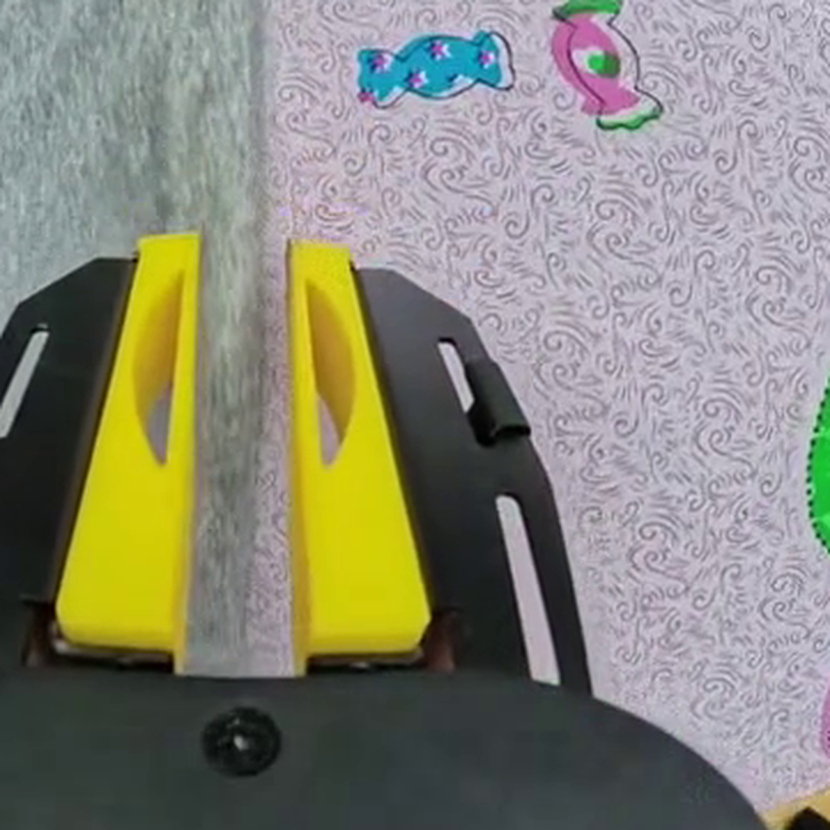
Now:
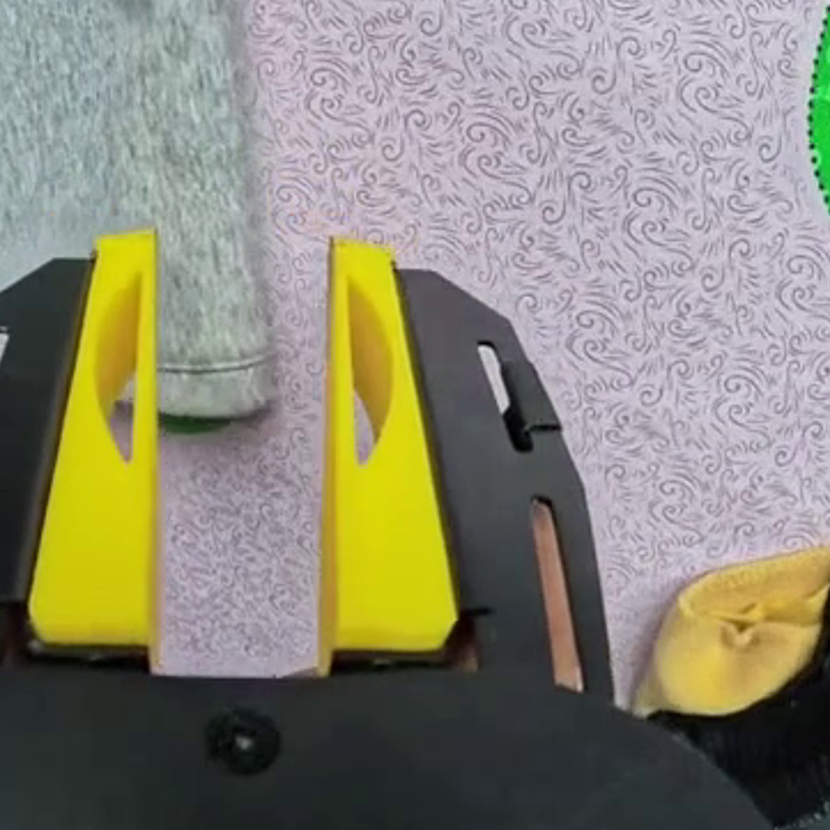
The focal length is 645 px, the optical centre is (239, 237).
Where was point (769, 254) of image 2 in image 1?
[757, 575]
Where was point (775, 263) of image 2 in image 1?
[762, 582]
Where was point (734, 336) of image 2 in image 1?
[717, 645]
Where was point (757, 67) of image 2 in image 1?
[769, 411]
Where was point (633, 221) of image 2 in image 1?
[636, 552]
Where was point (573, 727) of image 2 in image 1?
on the gripper
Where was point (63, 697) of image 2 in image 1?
on the gripper
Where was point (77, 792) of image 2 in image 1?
on the gripper
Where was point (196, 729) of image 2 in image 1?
on the gripper
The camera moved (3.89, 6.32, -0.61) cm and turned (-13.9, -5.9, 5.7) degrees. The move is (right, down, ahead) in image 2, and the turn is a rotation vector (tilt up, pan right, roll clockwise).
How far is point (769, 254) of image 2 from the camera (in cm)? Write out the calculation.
In image 1: (757, 575)
Lens distortion: too large to triangulate
Depth: about 20.3 cm
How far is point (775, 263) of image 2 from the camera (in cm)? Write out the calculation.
In image 1: (762, 582)
Lens distortion: too large to triangulate
Depth: about 20.2 cm
